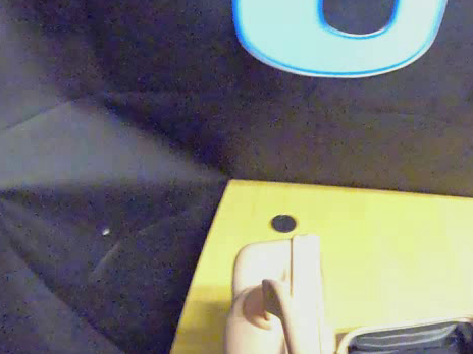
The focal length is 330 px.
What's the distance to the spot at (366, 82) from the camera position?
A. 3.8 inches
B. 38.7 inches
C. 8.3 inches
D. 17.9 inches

D

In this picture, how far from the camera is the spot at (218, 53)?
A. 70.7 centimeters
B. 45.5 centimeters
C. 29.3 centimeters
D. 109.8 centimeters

B

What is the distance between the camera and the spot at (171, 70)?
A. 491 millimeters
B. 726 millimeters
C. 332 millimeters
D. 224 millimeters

A

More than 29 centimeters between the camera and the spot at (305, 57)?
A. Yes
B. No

A

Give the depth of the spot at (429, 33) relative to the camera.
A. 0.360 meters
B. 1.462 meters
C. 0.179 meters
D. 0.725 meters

A

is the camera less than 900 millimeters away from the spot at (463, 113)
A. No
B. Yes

B

